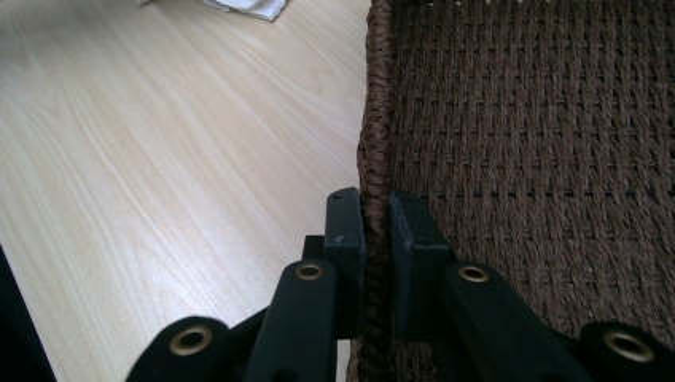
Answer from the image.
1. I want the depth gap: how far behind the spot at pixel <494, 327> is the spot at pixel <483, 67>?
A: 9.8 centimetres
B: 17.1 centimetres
B
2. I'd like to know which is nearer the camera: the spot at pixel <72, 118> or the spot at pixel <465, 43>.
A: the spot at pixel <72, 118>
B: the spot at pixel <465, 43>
B
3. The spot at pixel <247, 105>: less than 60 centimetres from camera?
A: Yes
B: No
A
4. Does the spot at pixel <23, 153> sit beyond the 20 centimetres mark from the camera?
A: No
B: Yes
B
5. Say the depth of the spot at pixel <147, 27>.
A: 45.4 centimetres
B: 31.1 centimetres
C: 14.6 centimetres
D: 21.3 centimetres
B
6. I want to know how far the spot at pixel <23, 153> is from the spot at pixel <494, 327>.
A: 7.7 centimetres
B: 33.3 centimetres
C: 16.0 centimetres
B
